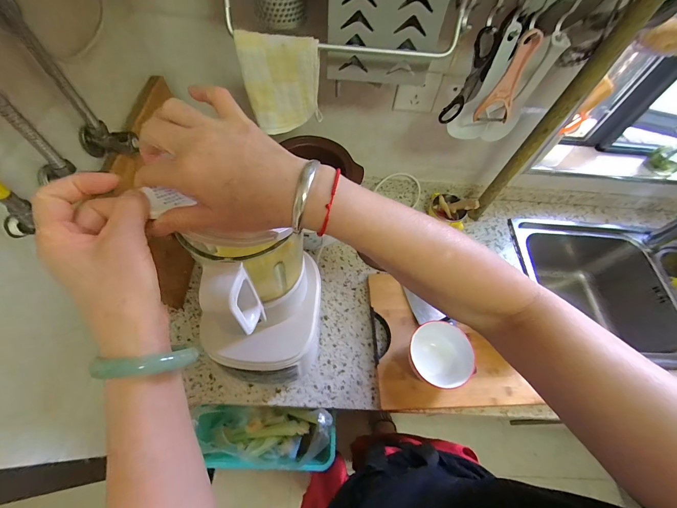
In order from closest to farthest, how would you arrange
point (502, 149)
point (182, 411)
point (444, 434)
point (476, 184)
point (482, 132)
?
point (182, 411), point (482, 132), point (502, 149), point (476, 184), point (444, 434)

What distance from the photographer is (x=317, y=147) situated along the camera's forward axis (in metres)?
0.649

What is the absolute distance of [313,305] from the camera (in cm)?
52.1

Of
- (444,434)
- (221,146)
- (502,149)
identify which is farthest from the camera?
(444,434)

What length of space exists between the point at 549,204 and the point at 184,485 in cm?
105.0

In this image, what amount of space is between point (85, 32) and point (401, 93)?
54.8 centimetres

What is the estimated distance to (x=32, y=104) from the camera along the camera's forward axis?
373 millimetres

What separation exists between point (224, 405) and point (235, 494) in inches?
33.24

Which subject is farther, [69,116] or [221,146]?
[69,116]

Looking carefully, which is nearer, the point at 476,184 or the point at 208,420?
the point at 208,420

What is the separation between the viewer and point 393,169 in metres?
0.829

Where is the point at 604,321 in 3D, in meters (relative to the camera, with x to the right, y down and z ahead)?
(0.831, 0.212, 0.933)

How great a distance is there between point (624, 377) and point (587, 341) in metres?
0.029

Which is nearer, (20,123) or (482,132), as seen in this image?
(20,123)

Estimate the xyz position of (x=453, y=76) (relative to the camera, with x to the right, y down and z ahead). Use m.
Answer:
(0.234, -0.362, 0.609)

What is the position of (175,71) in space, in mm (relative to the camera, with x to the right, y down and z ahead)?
(-339, -378, 619)

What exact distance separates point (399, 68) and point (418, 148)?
12.51 inches

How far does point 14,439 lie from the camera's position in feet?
1.233

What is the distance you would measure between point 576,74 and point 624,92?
1.307ft

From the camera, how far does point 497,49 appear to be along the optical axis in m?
0.457

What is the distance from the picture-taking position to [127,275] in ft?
0.641

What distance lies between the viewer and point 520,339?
0.821ft

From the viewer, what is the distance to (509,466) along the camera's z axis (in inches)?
43.90
